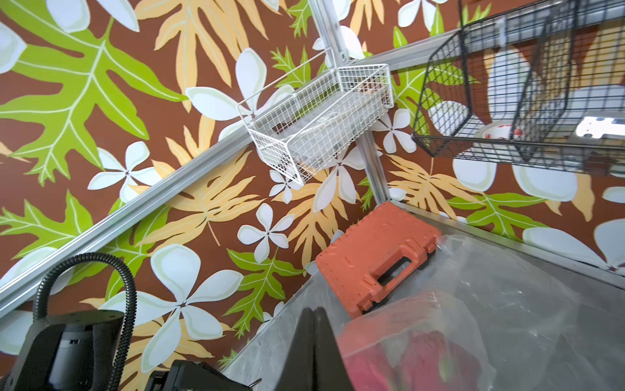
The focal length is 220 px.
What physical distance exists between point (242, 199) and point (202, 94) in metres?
0.212

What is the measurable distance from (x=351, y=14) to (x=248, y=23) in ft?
0.704

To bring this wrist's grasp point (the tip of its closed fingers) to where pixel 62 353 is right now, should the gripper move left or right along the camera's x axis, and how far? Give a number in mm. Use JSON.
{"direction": "left", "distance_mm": 243}

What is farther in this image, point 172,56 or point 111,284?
point 111,284

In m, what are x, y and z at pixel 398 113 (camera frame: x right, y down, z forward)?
(0.208, -0.181, 0.523)

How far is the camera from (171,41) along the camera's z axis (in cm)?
37.0

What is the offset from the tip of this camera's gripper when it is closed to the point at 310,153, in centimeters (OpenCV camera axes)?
(-0.2, -11.7, 27.6)

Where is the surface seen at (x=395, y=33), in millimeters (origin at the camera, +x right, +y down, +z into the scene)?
(160, -285, 415)

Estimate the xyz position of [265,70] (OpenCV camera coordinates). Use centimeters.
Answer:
(-9.7, -24.6, 46.4)

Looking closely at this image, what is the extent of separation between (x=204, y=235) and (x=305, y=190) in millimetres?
264

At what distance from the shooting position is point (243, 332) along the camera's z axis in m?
0.592

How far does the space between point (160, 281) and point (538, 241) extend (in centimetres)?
77.6

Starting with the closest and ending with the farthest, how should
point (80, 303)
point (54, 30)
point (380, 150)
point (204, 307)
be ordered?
1. point (54, 30)
2. point (80, 303)
3. point (204, 307)
4. point (380, 150)

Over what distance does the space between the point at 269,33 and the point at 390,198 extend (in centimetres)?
56.5

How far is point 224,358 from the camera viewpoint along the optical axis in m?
0.578

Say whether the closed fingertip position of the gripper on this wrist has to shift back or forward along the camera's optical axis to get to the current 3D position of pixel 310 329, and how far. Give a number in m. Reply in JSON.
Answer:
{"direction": "back", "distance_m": 0.017}

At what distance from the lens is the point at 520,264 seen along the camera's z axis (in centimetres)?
42.5

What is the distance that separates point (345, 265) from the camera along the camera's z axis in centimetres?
53.5

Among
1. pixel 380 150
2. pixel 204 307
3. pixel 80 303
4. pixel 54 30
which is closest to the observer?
pixel 54 30

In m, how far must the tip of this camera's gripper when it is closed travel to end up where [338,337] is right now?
0.399

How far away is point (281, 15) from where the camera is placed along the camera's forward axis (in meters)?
0.457

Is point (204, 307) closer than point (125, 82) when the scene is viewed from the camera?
No

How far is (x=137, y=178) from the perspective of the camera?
386 millimetres

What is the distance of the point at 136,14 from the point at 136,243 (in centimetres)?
35.7

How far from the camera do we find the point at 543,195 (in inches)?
15.38

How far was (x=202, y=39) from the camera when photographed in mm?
393
